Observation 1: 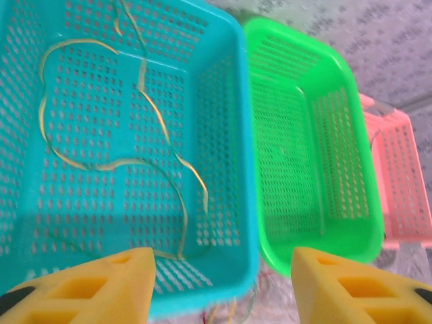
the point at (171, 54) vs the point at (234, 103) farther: the point at (171, 54)
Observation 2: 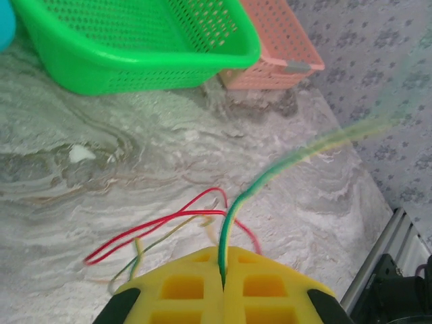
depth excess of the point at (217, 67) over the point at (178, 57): 4.1 cm
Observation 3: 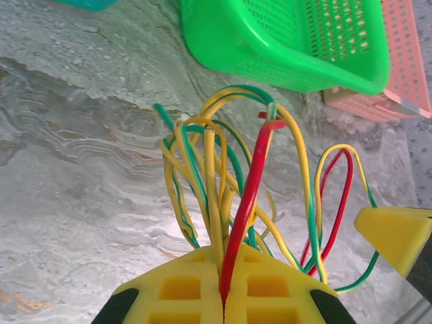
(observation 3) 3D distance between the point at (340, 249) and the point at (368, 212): 23.2 cm
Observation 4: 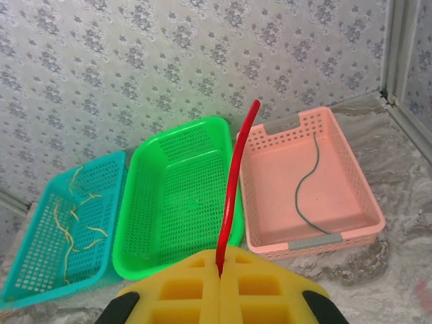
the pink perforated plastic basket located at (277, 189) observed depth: 57.5 cm
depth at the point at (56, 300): 61.0 cm
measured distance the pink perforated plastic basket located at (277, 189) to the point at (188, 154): 27.1 cm
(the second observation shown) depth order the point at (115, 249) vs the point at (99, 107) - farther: the point at (99, 107)
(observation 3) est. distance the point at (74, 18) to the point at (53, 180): 12.1 cm
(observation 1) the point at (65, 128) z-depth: 31.3 cm
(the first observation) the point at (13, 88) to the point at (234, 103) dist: 23.3 cm
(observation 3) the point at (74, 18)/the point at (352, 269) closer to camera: the point at (74, 18)
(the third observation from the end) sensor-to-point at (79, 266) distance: 20.3 cm
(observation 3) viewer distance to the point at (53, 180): 17.1 cm
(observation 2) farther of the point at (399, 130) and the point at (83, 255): the point at (399, 130)
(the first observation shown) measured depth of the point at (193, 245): 34.8 cm
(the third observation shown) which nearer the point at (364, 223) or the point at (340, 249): the point at (364, 223)
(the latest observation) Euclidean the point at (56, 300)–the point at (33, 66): 53.7 cm
